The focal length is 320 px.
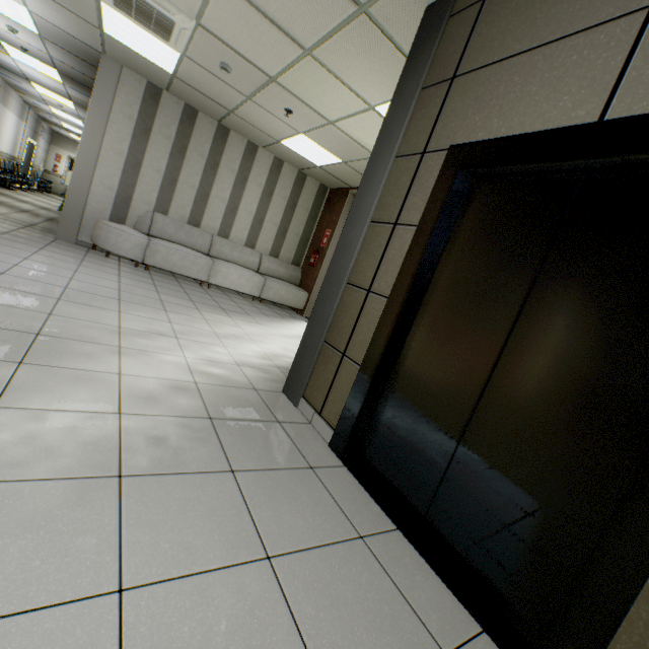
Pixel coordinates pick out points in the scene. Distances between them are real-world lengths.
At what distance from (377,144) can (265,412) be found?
228cm

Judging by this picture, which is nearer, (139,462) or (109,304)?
(139,462)

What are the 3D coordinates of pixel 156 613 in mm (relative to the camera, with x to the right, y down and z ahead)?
(-492, 846, 951)

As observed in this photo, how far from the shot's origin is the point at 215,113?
6281 mm

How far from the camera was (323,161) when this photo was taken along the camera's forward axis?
6.66m

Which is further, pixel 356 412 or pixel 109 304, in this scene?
pixel 109 304

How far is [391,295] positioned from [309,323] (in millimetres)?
918

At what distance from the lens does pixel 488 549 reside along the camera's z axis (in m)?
1.49

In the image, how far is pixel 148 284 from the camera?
5148 mm

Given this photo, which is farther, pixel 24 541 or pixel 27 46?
pixel 27 46

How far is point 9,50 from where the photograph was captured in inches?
284

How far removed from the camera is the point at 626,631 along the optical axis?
40.4 inches

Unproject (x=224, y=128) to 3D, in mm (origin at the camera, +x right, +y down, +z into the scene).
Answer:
(-2105, -4136, 6840)

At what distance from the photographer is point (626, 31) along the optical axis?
140 centimetres

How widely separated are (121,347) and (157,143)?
5.54m

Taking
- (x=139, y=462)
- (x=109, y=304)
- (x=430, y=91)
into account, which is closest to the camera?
(x=139, y=462)

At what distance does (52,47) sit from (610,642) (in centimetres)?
1008

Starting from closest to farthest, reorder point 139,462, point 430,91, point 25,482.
1. point 25,482
2. point 139,462
3. point 430,91

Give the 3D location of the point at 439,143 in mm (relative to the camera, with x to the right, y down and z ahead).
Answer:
(750, -1180, 2115)

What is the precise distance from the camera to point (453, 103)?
2092 millimetres

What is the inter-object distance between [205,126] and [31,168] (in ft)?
51.7

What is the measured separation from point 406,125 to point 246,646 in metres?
2.93

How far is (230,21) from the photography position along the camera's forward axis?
11.5 feet
